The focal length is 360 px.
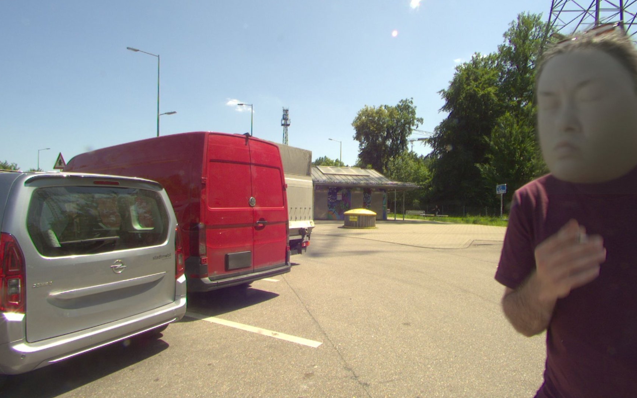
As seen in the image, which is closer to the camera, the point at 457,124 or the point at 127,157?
the point at 127,157

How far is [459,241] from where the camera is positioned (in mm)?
15166

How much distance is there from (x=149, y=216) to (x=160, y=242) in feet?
0.92

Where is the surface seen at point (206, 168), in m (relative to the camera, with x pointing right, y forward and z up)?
(-1.52, 4.93, 0.40)

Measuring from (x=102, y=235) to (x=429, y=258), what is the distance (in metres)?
8.98

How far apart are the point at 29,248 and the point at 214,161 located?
2566mm

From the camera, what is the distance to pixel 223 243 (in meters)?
5.06

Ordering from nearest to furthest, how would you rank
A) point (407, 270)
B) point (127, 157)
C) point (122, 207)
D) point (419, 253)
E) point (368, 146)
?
point (122, 207) < point (127, 157) < point (407, 270) < point (419, 253) < point (368, 146)

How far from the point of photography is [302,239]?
29.8 feet

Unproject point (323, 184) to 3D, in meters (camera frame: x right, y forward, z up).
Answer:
(0.34, 27.28, 1.05)

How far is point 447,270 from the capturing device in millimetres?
8503

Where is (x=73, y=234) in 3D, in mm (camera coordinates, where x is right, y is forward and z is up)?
(-2073, 3042, -293)

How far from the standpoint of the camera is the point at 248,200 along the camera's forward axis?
5452 mm

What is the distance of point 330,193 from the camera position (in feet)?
96.7

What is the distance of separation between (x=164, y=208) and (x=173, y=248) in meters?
0.42

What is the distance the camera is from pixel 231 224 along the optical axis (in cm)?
516

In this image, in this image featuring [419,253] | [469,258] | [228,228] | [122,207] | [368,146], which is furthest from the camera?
[368,146]

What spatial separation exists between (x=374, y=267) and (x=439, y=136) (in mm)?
48237

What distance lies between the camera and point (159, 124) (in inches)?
1066

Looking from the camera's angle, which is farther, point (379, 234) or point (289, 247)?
point (379, 234)

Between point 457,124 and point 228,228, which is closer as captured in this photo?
point 228,228

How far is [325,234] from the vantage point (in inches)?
719

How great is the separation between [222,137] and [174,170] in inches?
32.7
